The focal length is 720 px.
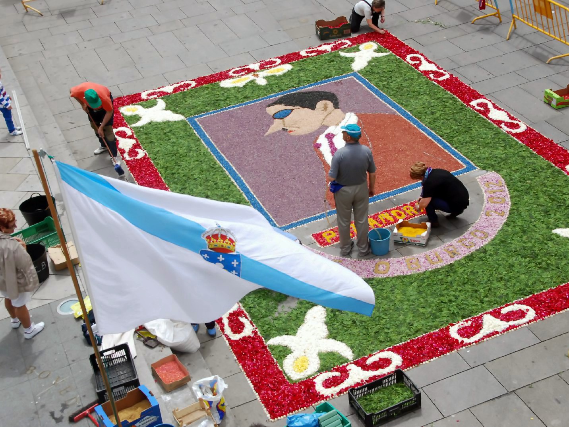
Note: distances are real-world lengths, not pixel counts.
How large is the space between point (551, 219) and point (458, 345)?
9.35 feet

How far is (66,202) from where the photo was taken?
5.26 m

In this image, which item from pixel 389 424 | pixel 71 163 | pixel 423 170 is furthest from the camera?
pixel 71 163

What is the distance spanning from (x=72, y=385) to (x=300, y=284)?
3649 mm

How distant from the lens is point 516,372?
798cm

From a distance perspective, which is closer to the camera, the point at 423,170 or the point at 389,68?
the point at 423,170

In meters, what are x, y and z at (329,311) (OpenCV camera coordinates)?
(0.57, 1.23, 8.97)

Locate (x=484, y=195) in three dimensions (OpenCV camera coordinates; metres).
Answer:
(2.99, -0.27, 10.65)

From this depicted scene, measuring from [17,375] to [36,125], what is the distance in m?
6.32

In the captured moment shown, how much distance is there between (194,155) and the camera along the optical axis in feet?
40.1

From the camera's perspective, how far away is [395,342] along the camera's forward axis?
8.50 m

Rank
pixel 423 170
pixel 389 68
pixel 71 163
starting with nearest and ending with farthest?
pixel 423 170, pixel 71 163, pixel 389 68

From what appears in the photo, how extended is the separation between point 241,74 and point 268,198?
167 inches

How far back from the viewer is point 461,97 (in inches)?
513

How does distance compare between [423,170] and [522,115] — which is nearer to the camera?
[423,170]

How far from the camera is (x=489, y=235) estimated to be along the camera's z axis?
9914mm

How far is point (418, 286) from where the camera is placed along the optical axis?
9.22 m

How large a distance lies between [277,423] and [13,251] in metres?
3.44

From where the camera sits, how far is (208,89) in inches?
553

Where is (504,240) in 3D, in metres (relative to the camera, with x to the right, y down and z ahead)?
(3.02, 0.37, 9.80)

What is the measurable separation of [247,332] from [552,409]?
3.58 metres

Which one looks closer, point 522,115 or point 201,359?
point 201,359

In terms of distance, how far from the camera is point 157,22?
17.1m
